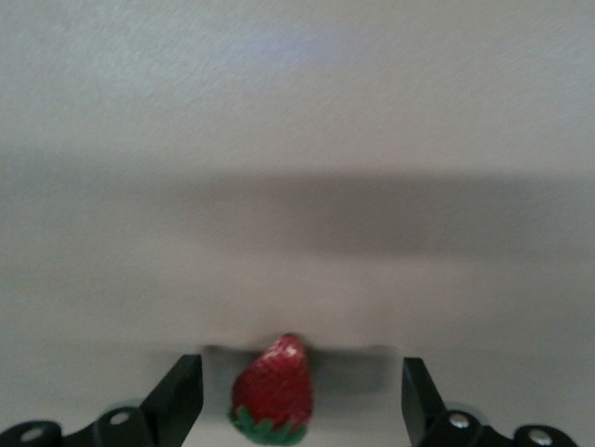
[INFO] the strawberry sideways distance from gripper: Left: 1.1 centimeters.
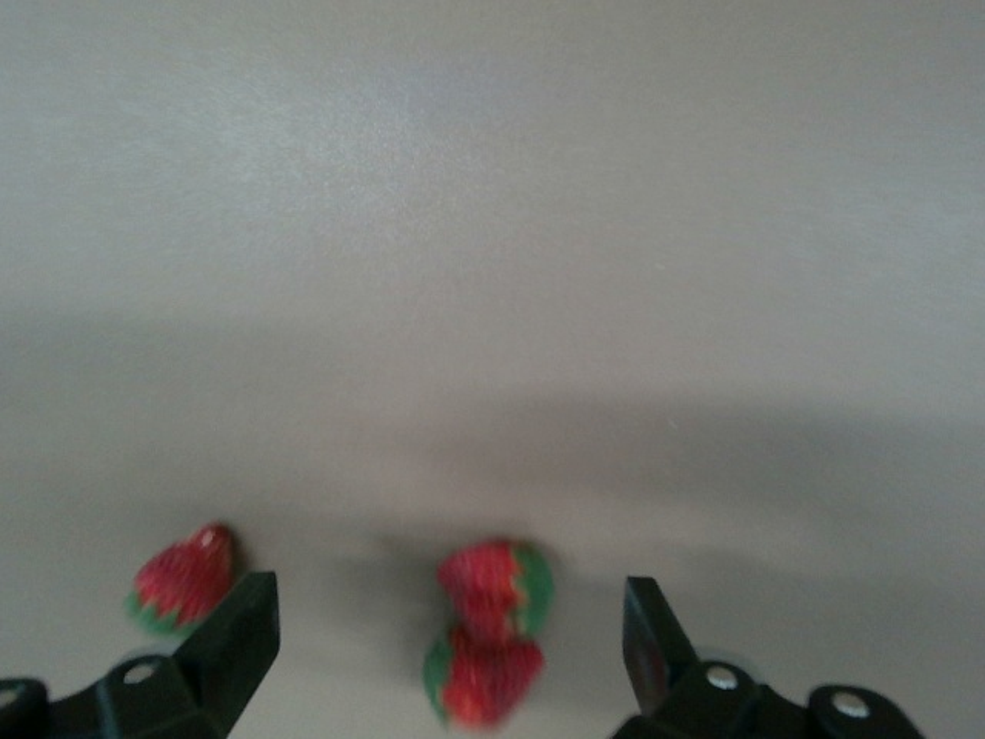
[INFO] the strawberry at <182, 584> sideways distance from gripper: Left: 8.9 centimeters.
